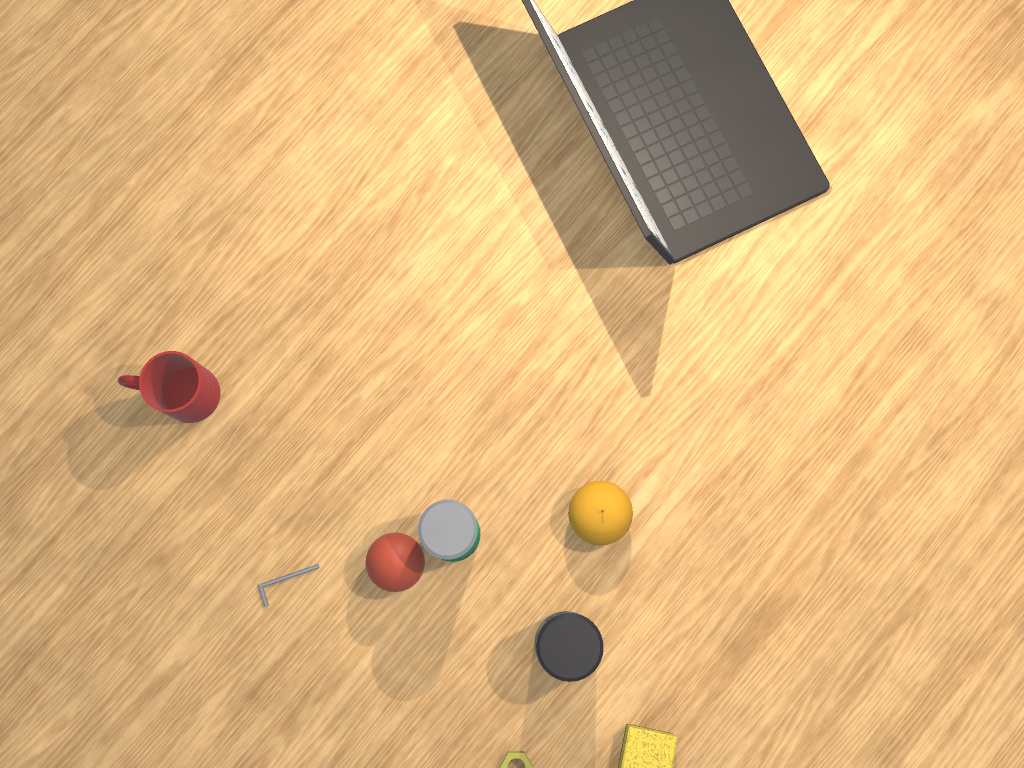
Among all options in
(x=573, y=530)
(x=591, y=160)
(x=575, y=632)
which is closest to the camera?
(x=575, y=632)

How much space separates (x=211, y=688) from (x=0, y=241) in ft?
2.025

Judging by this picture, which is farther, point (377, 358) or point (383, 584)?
point (377, 358)

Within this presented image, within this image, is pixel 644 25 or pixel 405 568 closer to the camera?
pixel 405 568

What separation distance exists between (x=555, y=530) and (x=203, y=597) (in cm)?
42.8

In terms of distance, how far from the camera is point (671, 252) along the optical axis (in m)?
1.473

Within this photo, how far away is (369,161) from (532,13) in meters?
0.306

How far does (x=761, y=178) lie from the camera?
4.884 feet

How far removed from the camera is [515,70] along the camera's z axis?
1527 mm

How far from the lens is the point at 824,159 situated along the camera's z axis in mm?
1505

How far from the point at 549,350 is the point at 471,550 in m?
0.275

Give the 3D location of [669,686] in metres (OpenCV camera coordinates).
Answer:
(0.185, 0.356, 1.395)

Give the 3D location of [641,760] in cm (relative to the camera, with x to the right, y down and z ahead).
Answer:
(14.7, 42.7, 134.5)

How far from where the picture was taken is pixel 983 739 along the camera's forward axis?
54.49 inches

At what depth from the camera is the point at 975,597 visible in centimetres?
141.2

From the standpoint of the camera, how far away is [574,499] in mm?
1383

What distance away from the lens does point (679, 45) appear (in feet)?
4.985
